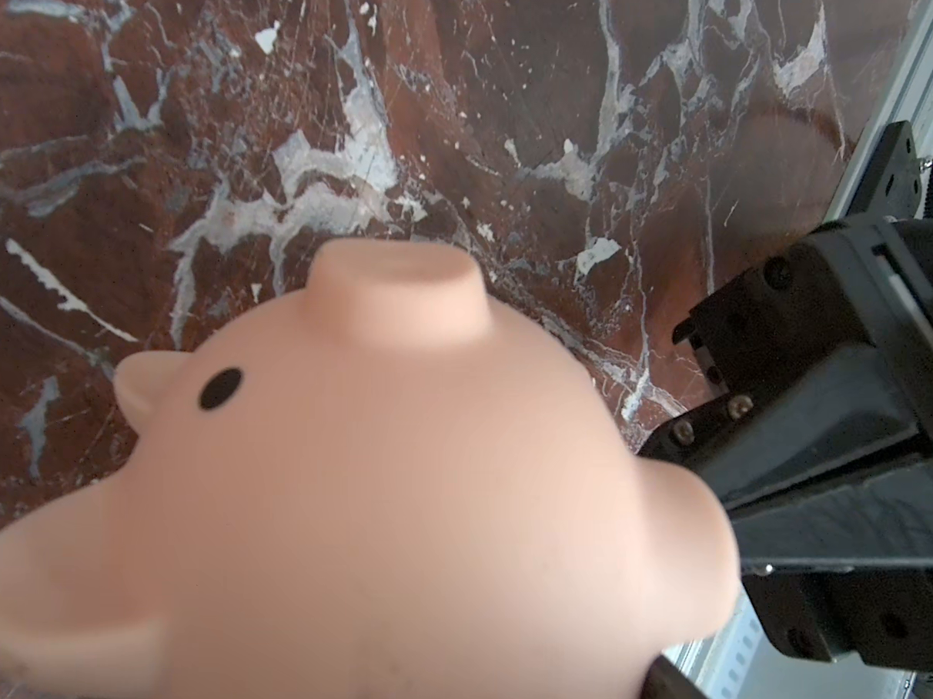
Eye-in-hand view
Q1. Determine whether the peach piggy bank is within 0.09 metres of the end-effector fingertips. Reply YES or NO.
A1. YES

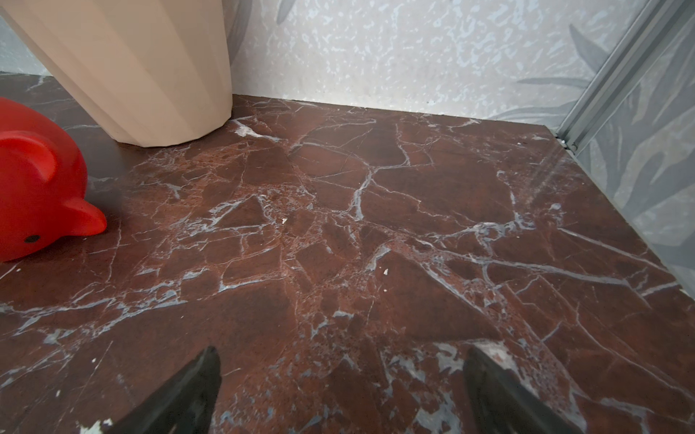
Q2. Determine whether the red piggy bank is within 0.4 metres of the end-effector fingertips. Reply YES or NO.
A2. YES

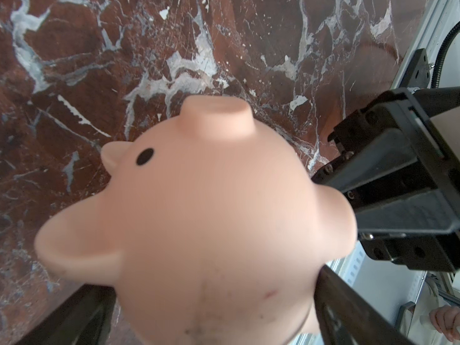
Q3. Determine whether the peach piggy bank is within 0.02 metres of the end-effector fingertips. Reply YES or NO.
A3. NO

